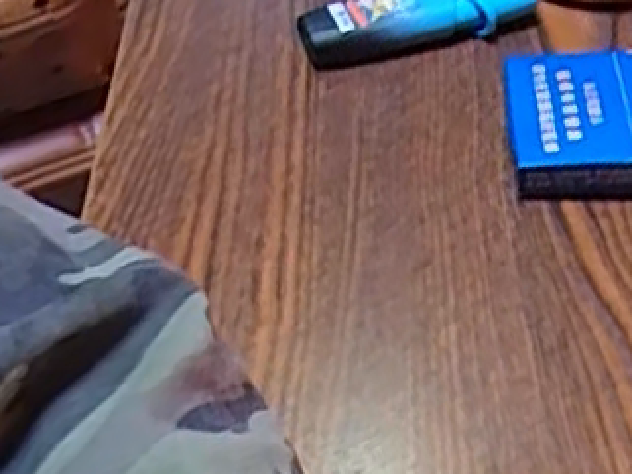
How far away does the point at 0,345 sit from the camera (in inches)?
8.88

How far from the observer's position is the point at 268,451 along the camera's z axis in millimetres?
240

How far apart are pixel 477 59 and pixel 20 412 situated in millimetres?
226

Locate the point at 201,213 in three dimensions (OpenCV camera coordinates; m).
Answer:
(-0.033, -0.007, 0.347)

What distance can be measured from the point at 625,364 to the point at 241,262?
110mm

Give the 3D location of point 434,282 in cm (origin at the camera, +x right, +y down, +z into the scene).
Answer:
(3.3, 1.3, 32.8)

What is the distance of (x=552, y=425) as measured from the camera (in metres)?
0.290

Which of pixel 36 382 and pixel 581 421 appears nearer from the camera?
pixel 36 382

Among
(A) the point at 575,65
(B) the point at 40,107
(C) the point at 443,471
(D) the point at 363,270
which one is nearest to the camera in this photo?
(C) the point at 443,471

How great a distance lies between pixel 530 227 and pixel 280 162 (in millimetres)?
80

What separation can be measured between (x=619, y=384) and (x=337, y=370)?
7.3 centimetres

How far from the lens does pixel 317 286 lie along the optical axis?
0.327 m

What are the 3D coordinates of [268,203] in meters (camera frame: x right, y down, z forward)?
(-0.014, -0.010, 0.351)

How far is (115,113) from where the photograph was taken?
388 millimetres

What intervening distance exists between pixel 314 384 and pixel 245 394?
3.9cm

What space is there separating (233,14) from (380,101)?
7.3 cm

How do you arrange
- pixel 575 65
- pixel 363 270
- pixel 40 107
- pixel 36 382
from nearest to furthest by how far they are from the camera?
pixel 36 382 < pixel 363 270 < pixel 575 65 < pixel 40 107

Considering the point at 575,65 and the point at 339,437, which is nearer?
the point at 339,437

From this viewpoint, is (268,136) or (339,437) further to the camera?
(268,136)

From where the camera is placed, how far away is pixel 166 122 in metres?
0.382

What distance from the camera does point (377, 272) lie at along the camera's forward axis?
12.96 inches

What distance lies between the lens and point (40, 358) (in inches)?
9.00

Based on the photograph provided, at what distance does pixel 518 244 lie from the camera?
13.18 inches
